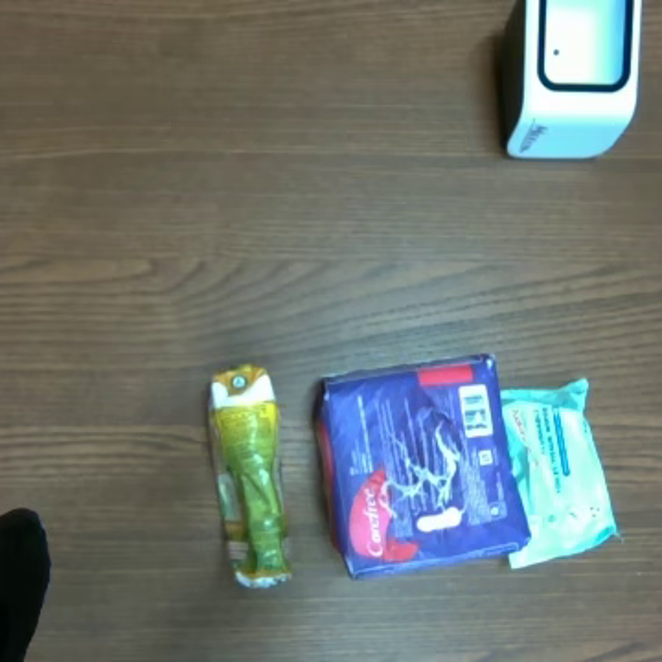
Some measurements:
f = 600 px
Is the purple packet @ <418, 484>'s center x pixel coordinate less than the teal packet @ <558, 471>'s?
Yes
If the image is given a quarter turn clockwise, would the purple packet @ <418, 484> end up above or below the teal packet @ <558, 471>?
Above
